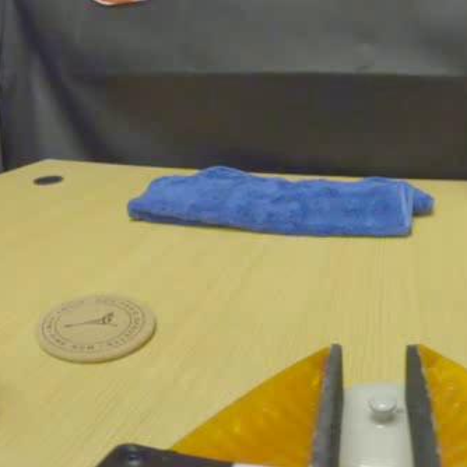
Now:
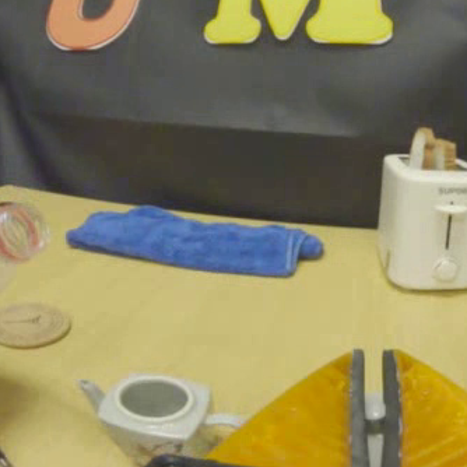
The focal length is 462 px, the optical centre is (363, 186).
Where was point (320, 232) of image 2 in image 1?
[426, 186]
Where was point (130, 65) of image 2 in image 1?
[186, 13]
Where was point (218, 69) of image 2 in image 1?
[292, 10]
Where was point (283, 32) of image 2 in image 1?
out of view
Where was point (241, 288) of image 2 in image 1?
[360, 251]
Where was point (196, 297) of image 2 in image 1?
[311, 264]
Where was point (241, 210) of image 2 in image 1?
[325, 168]
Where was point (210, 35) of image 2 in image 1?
out of view
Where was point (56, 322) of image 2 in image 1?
[137, 309]
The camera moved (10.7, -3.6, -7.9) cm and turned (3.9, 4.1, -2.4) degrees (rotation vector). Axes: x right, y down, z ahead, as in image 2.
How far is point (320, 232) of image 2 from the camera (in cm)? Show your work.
In image 1: (426, 186)
Lens distortion: too large to triangulate
Estimated depth ≈ 77.2 cm
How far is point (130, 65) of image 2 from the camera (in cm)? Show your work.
In image 1: (186, 13)
Lens distortion: too large to triangulate
Estimated depth ≈ 76.7 cm
